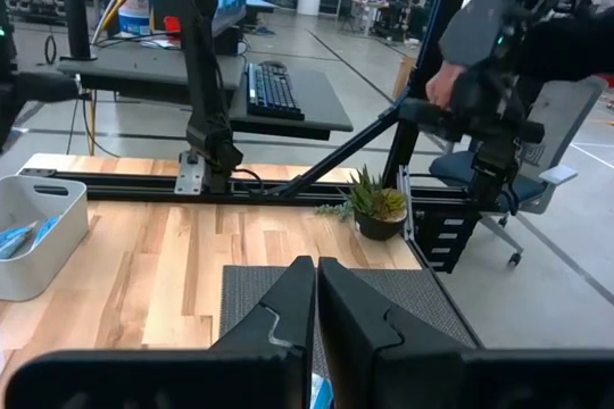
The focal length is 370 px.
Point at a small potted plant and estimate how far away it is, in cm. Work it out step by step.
Position in the image: (378, 203)
Edge pixels: (350, 190), (401, 228)
Span in the image = √((401 − 350)² + (228 − 190)²) = 64 px
Real span ≈ 11.6 cm
Distance from the camera = focal length × real span / span in the image = 370 × 11.6 / 64 = 67.1 cm
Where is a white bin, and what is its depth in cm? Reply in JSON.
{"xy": [19, 278], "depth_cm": 46.8}
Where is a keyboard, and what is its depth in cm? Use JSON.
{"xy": [272, 100], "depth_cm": 104.8}
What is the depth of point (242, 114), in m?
1.003
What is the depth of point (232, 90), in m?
0.966
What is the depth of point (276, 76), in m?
1.248
